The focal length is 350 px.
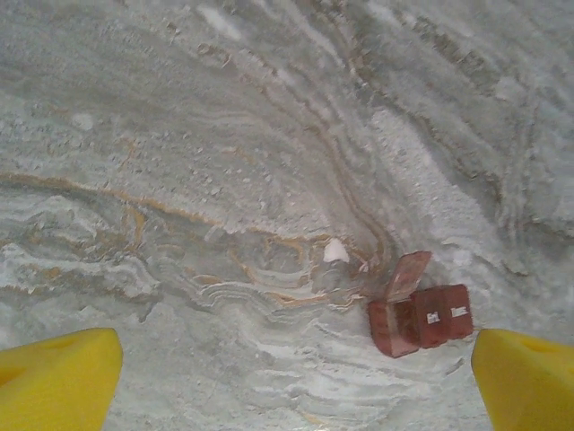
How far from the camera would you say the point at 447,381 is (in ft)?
0.939

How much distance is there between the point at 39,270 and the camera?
179mm

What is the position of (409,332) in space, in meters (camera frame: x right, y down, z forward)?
(0.084, 0.083, 0.250)

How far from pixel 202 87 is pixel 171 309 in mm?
141

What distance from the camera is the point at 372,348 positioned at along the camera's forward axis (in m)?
0.259

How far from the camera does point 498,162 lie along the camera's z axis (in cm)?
35.5

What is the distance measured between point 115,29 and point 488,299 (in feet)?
1.187

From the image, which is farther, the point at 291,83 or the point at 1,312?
the point at 291,83

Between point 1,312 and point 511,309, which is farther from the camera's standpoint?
point 511,309

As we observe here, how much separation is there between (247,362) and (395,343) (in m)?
0.103

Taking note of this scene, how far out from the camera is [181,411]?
19.8 cm

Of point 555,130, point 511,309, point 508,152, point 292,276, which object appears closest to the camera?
point 292,276

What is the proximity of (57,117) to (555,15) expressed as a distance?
1.871ft

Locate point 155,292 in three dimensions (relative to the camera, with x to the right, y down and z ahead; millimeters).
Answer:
(-78, 44, 201)

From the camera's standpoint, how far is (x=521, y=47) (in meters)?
0.404

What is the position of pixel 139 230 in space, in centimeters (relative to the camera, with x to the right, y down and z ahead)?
(-8.8, 0.8, 20.2)

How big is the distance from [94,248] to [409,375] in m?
0.239

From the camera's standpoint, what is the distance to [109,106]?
20.4 centimetres

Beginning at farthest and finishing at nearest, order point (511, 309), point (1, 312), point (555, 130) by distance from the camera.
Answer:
point (555, 130)
point (511, 309)
point (1, 312)

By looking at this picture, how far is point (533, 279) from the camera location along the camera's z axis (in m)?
0.354

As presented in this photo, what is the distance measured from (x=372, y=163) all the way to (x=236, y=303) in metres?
0.153

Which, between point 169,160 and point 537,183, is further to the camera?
point 537,183

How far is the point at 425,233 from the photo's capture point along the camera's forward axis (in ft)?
0.977
